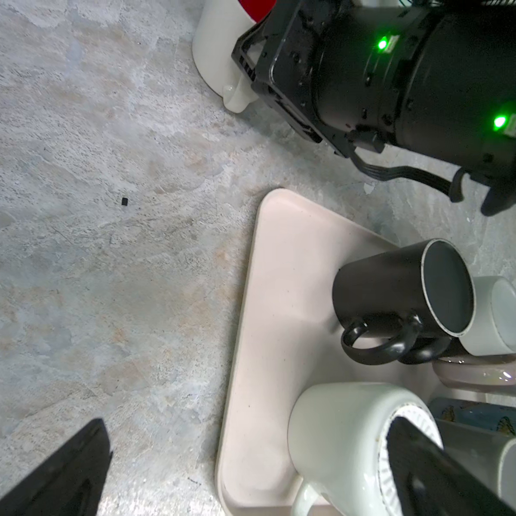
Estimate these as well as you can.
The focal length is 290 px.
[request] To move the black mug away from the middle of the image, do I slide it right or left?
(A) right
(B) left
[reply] A
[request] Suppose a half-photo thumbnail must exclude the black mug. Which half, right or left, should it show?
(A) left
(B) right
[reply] A
